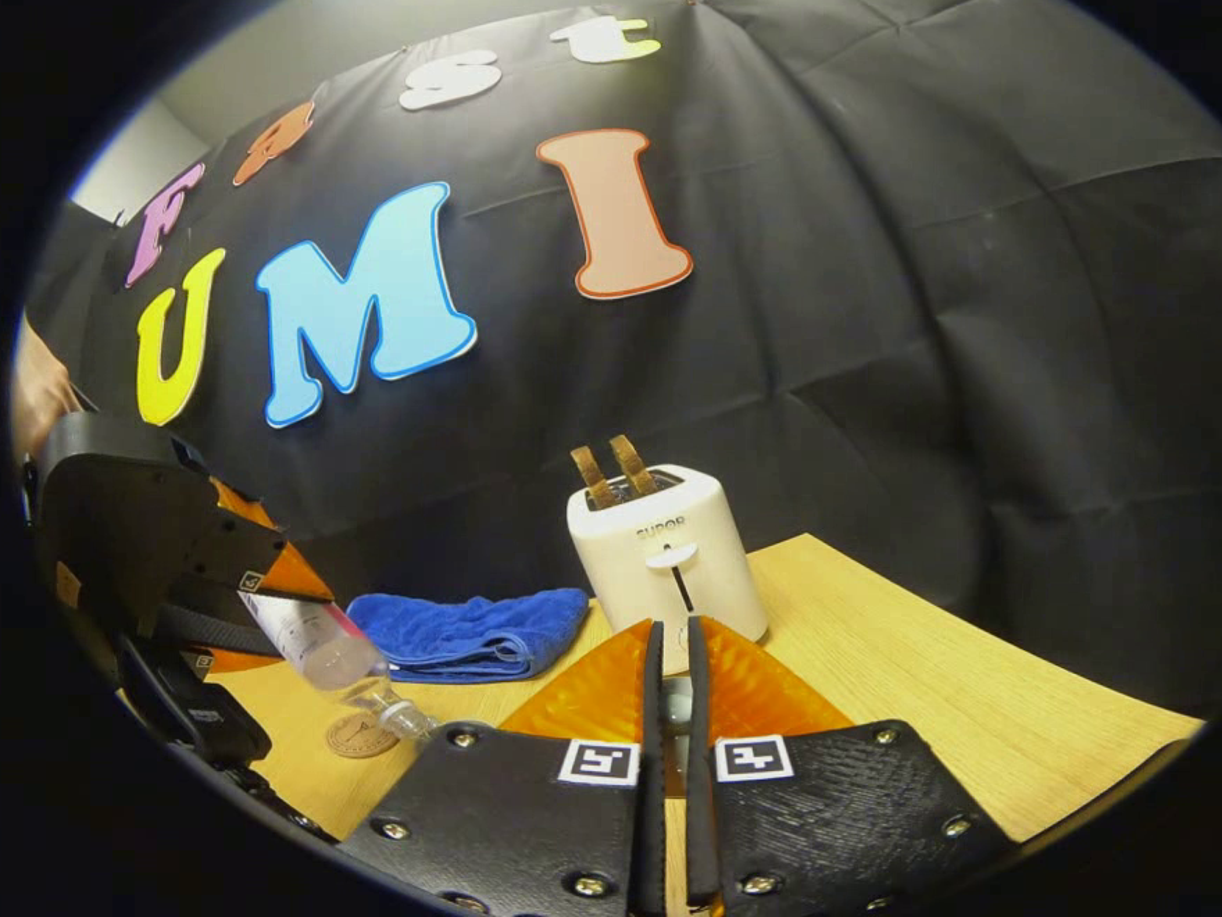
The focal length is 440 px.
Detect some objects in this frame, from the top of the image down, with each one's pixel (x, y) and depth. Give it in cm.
- blue letter M: [396, 270]; 46.1 cm
- white toaster: [672, 553]; 28.7 cm
- blue towel: [478, 639]; 35.7 cm

